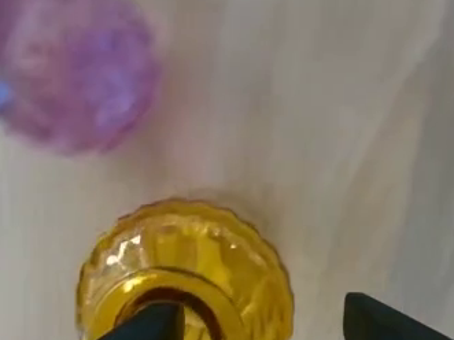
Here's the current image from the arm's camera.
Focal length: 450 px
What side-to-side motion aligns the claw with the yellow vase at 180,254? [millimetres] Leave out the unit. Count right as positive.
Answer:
-23
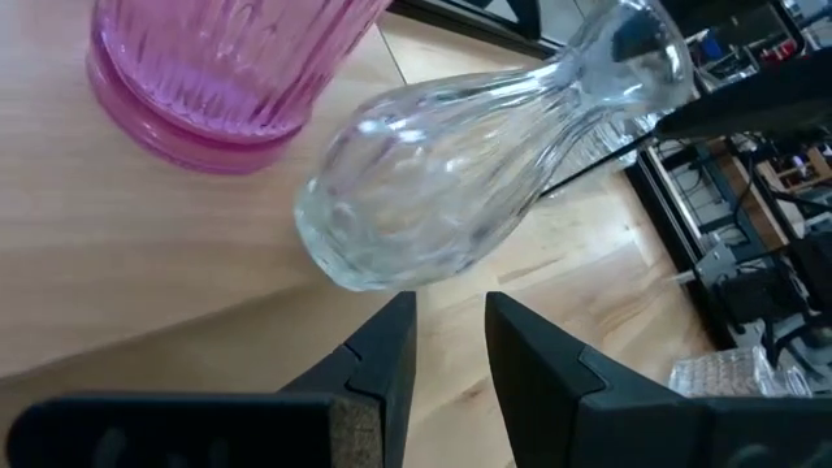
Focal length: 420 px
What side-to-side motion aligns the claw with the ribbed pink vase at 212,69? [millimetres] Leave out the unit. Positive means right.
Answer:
-67
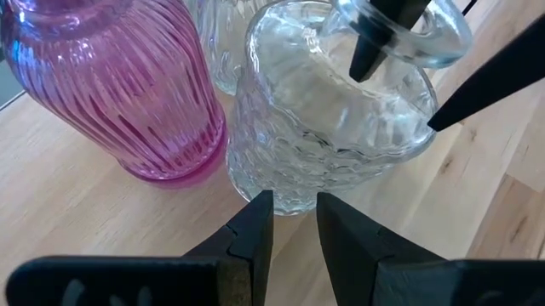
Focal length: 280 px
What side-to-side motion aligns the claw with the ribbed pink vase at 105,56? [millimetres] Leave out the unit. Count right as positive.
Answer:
-61
